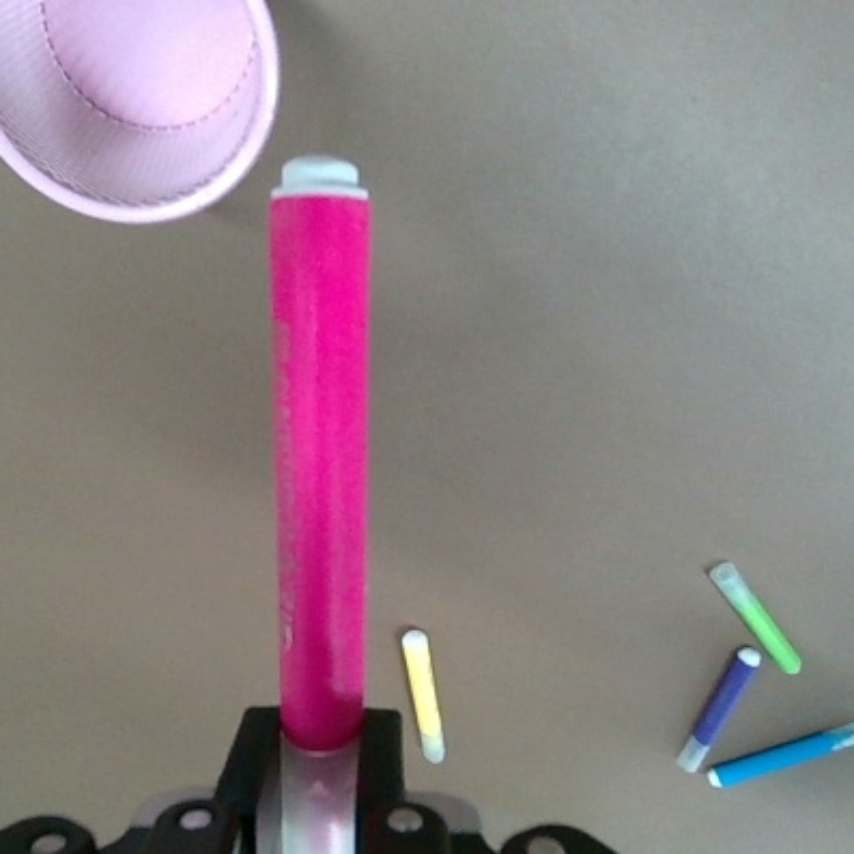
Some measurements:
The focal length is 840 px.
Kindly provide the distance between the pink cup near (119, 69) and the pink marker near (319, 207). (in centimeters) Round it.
Around 25 centimeters, point to point.
